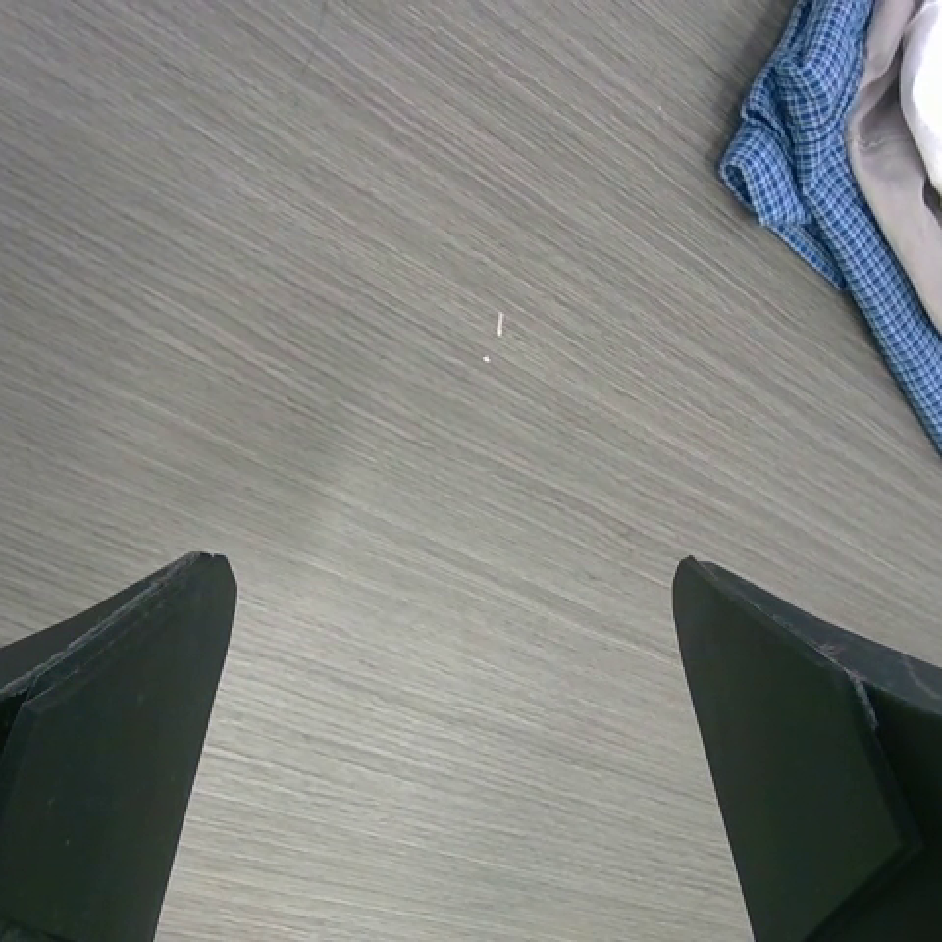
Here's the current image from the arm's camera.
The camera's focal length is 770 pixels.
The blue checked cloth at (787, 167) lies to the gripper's right.
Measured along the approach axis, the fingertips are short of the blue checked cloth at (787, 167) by 29 centimetres.
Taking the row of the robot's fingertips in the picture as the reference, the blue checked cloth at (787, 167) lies above it.
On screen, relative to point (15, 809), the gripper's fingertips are higher.
